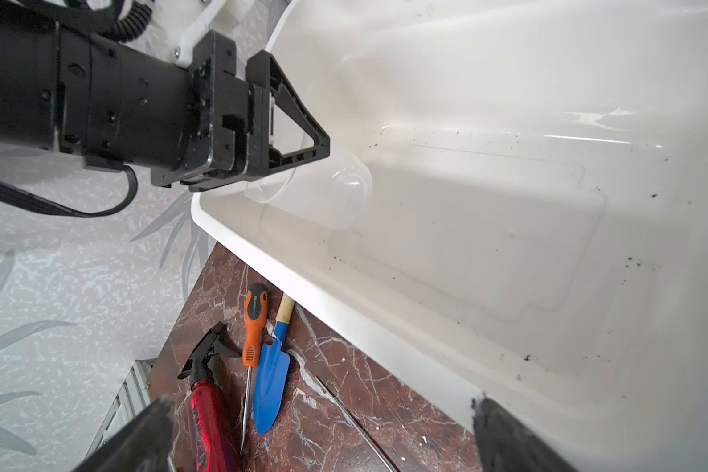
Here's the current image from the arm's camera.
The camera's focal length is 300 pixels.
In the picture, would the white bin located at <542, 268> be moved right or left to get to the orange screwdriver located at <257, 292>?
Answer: Left.
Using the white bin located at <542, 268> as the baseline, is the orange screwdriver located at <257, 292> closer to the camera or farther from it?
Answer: Farther.
